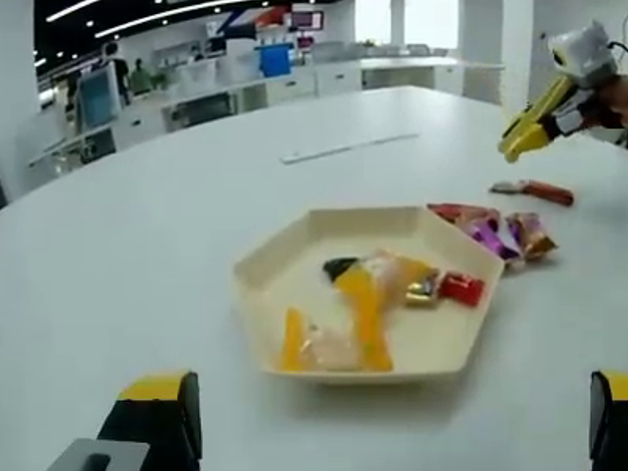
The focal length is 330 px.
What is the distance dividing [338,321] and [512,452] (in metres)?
0.158

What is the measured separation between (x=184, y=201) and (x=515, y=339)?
0.486 m

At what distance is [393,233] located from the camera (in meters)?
0.333

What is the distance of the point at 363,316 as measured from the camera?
0.759 ft

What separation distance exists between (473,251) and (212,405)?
9.60 inches

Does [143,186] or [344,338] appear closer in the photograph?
[344,338]

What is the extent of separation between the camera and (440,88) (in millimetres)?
2884

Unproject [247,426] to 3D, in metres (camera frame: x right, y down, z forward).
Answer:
(-0.050, 0.122, 0.189)

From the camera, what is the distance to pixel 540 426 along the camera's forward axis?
14.4 cm

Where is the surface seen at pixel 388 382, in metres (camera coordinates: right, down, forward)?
(0.046, 0.098, 0.202)

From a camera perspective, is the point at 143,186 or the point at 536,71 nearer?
the point at 143,186

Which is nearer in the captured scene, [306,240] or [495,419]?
[495,419]

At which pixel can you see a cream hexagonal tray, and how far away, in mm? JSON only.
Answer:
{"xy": [288, 264], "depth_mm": 316}

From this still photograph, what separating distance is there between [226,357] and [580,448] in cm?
25.6

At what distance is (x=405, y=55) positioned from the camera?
3987 millimetres

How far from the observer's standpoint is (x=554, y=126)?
0.303 metres

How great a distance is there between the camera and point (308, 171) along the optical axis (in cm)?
53.2

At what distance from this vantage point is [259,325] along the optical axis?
24.6 centimetres
